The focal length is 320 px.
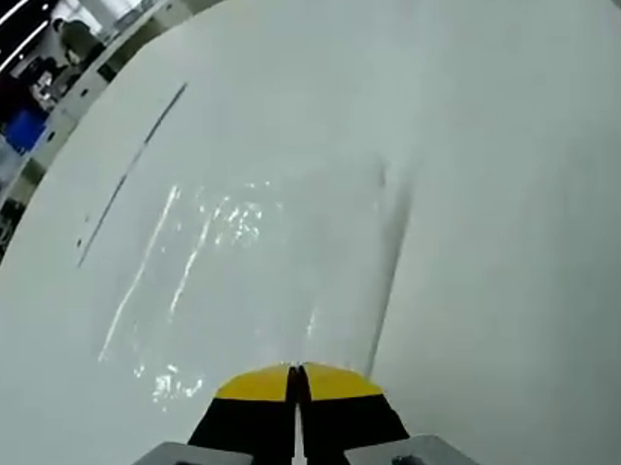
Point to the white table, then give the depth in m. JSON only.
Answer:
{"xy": [522, 232], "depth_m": 0.131}

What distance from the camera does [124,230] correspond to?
28.2 cm

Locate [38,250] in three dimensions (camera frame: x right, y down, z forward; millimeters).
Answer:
(-479, 39, 411)

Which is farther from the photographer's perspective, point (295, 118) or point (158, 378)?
point (295, 118)

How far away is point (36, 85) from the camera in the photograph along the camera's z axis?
2904 mm

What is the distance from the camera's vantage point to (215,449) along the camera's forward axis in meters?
0.06

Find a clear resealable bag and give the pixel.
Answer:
[229,255]

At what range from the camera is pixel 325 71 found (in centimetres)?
26.6

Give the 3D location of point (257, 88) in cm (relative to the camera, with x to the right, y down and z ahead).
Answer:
(-5.3, -14.9, 30.3)

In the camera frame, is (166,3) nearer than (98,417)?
No

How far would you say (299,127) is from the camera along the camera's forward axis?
23.9 cm

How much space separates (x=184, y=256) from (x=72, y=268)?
21.0 centimetres

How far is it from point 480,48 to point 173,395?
337mm

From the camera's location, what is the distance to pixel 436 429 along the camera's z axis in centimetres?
10.8

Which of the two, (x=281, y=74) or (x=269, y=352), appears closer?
(x=269, y=352)

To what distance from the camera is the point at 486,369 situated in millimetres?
112

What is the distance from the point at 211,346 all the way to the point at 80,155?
600 mm

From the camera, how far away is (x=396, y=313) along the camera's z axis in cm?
14.2

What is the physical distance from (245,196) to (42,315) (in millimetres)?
339
